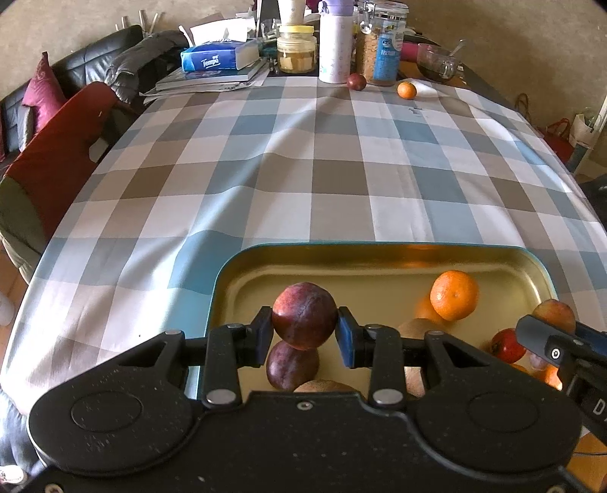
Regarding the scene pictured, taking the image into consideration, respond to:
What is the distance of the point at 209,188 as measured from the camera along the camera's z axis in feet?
1.036

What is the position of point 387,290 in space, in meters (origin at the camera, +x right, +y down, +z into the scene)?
(0.070, 0.037, 0.232)

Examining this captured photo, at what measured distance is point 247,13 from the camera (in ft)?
2.413

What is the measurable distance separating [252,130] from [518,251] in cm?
38.0

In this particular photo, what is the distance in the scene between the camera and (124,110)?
0.492 m

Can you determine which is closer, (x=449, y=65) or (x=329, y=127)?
(x=329, y=127)

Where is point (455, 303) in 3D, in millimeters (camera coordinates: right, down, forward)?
(118, 44, 197)

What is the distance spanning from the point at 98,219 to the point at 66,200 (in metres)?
0.158

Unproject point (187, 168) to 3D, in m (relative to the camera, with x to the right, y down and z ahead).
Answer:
(-0.156, -0.104, 0.341)

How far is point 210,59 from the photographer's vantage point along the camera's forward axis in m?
0.510

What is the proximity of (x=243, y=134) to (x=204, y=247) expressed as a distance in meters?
0.212

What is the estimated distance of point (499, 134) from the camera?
418 mm

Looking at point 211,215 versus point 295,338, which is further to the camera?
point 211,215

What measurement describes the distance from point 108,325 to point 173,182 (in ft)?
0.634

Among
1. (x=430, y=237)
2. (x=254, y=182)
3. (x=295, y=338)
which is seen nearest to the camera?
(x=295, y=338)

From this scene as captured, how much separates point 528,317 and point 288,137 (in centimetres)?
34.4

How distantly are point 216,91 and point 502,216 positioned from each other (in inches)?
21.59

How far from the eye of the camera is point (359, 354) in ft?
0.327

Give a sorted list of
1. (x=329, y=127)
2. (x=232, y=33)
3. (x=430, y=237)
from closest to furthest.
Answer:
(x=430, y=237)
(x=329, y=127)
(x=232, y=33)

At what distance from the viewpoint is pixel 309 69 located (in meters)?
0.537

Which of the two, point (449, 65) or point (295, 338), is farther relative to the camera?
point (449, 65)

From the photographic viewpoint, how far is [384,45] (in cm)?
42.8

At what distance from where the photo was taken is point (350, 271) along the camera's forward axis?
241 mm
